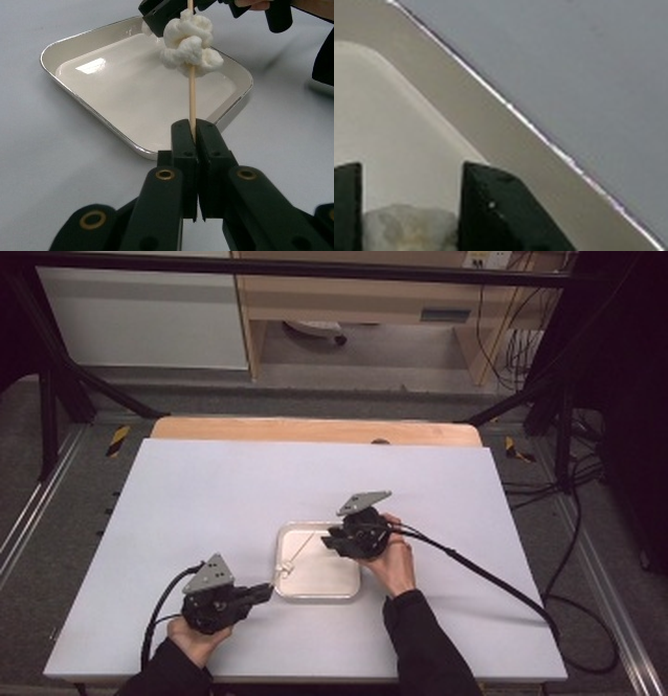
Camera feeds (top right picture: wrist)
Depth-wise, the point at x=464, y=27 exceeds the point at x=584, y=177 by 5 cm.
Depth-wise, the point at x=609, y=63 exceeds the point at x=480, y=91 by 4 cm.
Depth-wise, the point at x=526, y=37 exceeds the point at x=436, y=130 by 3 cm.
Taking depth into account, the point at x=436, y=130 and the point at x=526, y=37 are 5 cm apart.
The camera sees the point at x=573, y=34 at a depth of 19 cm.
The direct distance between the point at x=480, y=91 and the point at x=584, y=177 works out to 3 cm.
